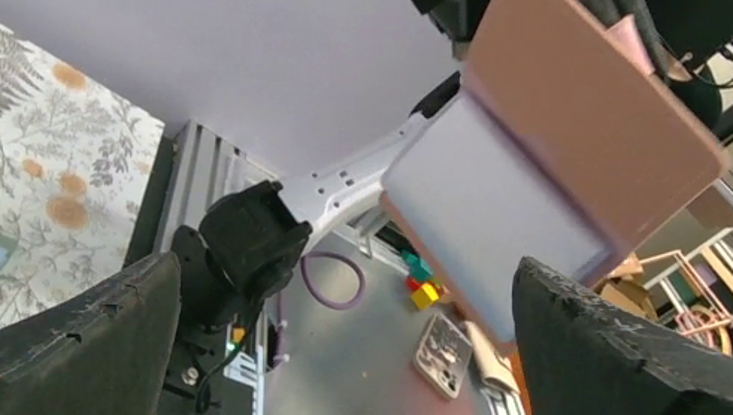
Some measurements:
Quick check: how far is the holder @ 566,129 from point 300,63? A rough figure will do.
approximately 646 mm

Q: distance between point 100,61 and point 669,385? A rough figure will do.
approximately 819 mm

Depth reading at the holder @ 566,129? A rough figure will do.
approximately 210 mm

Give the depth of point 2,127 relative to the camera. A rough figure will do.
approximately 599 mm

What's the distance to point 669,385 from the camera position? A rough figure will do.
approximately 76 mm

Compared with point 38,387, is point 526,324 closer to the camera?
nope

